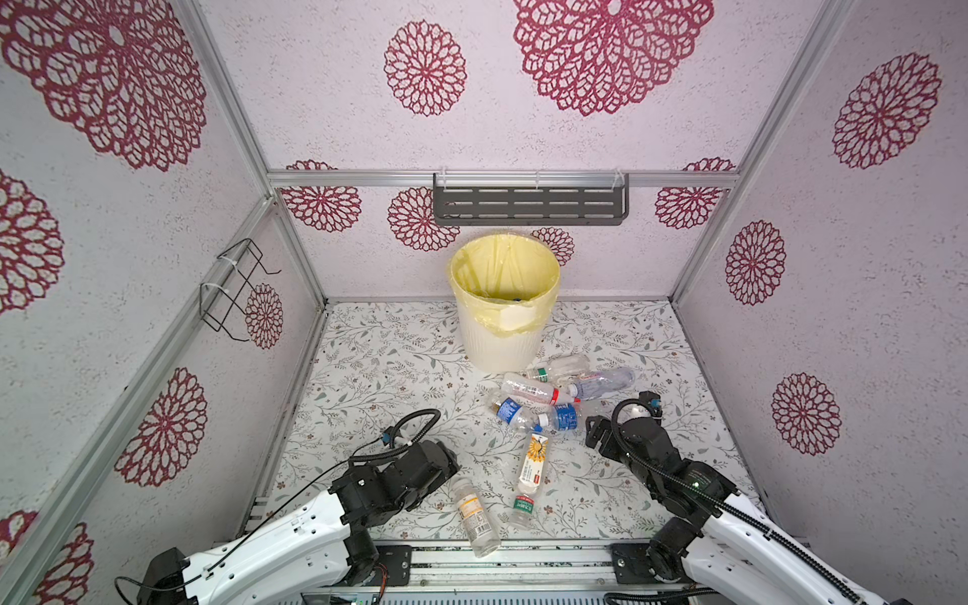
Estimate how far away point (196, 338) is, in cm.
69.9
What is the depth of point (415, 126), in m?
0.86
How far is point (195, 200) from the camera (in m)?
0.73
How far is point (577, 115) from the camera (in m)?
0.85
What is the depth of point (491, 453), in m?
0.91
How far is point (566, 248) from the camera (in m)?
1.15
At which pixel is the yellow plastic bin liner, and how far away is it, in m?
(506, 283), 1.079 m
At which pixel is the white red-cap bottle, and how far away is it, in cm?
(533, 387), 95.8 cm
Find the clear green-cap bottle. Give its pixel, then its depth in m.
(580, 363), 1.065 m
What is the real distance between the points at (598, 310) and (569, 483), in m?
0.58
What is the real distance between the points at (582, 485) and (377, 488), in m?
0.51
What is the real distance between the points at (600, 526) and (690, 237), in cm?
84.5
